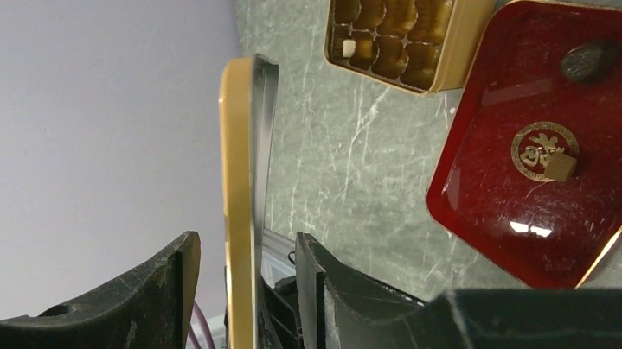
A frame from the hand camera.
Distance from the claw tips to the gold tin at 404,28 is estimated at 35.0 centimetres.
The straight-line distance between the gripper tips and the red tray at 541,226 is 34.2 centimetres.
